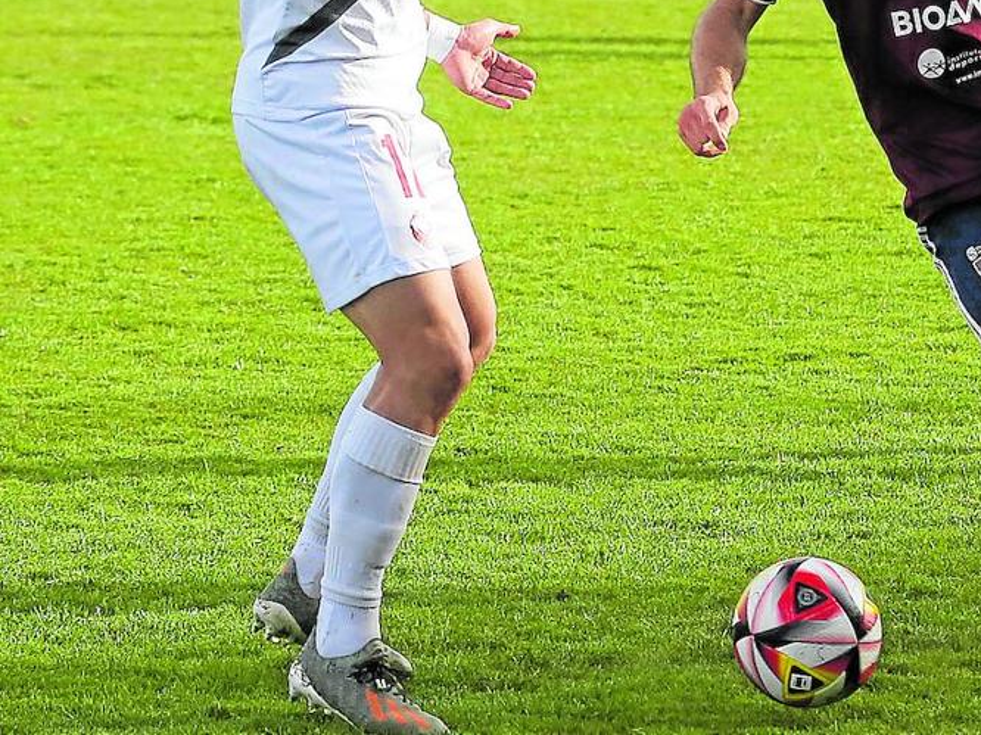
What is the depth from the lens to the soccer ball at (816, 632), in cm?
884.4
